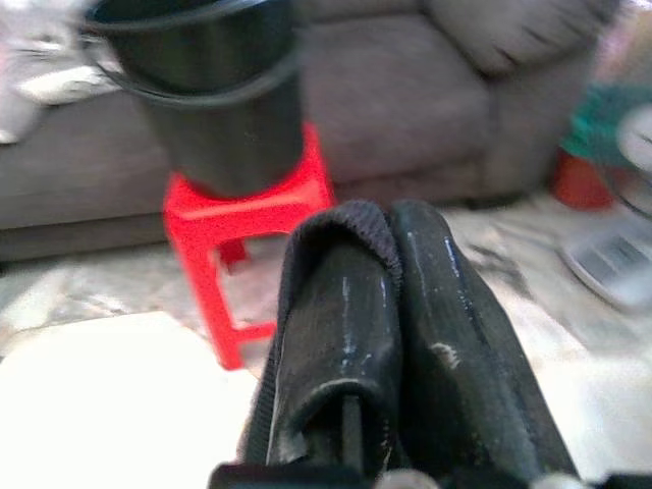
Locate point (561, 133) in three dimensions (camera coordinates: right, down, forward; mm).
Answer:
(558, -251, 977)

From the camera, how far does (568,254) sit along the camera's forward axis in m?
0.989

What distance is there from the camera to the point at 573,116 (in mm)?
948

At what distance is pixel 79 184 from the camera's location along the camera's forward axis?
0.949m

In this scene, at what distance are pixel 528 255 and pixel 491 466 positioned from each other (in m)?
1.094

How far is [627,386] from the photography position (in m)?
0.807

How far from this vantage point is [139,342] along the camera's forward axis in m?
1.026

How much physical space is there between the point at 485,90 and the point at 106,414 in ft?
3.562

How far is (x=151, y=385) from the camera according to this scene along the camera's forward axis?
93.8 cm

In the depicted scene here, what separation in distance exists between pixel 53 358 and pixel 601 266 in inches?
52.56

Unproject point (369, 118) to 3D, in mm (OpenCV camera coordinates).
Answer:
(93, -261, 892)

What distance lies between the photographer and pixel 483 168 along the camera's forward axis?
103.0cm

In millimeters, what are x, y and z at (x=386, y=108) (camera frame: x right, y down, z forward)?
(130, -282, 890)

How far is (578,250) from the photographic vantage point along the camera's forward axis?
990mm

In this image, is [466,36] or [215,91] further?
[466,36]

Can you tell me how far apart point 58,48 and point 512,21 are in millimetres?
972

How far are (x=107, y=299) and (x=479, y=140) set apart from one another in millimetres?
1053

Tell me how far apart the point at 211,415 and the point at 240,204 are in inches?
19.00

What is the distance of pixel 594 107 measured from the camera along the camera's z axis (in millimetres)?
976

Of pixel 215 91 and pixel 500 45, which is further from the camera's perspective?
pixel 500 45
